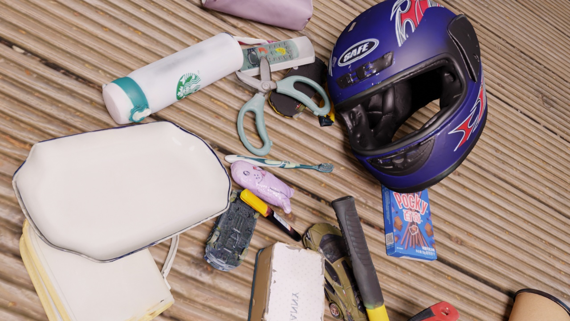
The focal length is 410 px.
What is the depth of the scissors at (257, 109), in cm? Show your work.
Edges: (238, 137), (321, 83)
True span across the line of sight ≈ 16.2 cm
Span in the image = sqrt((321 - 238)^2 + (137 - 83)^2) = 99 px
Distance from the camera = focal length * true span / span in the image = 410 * 16.2 / 99 = 67.1 cm
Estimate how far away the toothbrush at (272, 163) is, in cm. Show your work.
Edges: (224, 158), (333, 168)
True span across the line of sight ≈ 17.7 cm
Span in the image = sqrt((333 - 224)^2 + (168 - 158)^2) = 109 px
Distance from the camera = focal length * true span / span in the image = 410 * 17.7 / 109 = 66.6 cm
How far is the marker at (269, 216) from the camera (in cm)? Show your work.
Edges: (241, 192), (301, 238)
True span across the line of sight ≈ 11.0 cm
Span in the image = sqrt((301 - 241)^2 + (238 - 192)^2) = 76 px
Distance from the camera = focal length * true span / span in the image = 410 * 11.0 / 76 = 59.3 cm
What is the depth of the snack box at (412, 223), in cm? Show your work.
Edges: (381, 185), (435, 259)
True span across the line of sight ≈ 16.0 cm
Span in the image = sqrt((435 - 381)^2 + (259 - 185)^2) = 92 px
Distance from the camera = focal length * true span / span in the image = 410 * 16.0 / 92 = 71.3 cm
